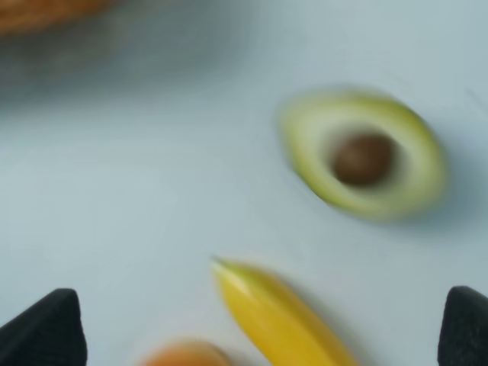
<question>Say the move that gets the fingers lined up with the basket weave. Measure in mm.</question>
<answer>129 mm to the left; 63 mm up</answer>
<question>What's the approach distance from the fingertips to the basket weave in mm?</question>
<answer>181 mm</answer>
